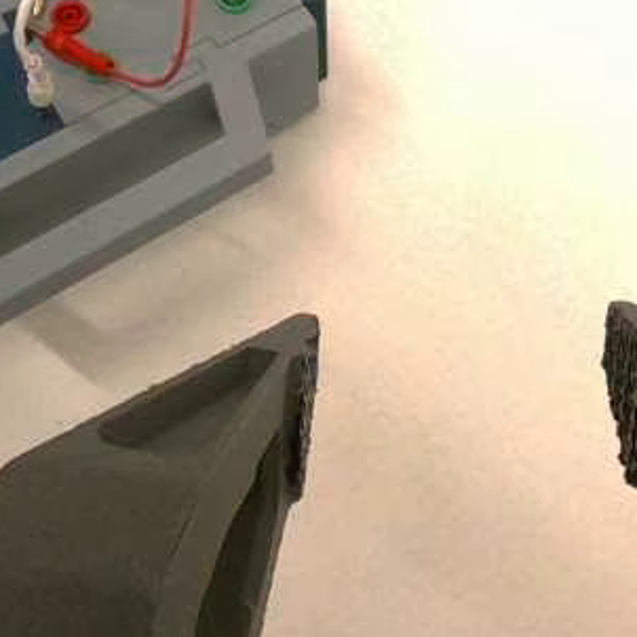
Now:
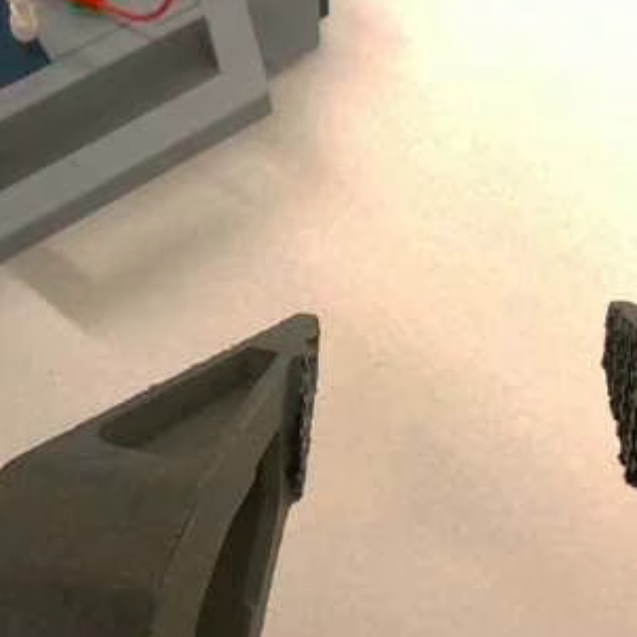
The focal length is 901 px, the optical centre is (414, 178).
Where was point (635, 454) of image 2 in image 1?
on the gripper
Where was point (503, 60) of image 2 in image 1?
[495, 117]
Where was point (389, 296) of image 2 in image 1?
[387, 346]
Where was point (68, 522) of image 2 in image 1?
on the gripper
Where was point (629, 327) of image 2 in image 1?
on the gripper
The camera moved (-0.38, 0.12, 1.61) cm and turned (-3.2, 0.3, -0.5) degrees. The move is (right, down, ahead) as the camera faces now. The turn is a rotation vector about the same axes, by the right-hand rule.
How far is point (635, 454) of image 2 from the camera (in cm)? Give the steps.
In image 1: it moves with the camera, so can't triangulate
Depth: about 13.3 cm
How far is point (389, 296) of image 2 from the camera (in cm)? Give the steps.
In image 1: (387, 346)
Lens distortion: small
Without the rotation = (387, 346) rotated by (3.2, -0.3, 0.5) degrees = (381, 294)
Parallax in x = 381 - 389 = -8 px, too small to triangulate
Depth: about 37.6 cm
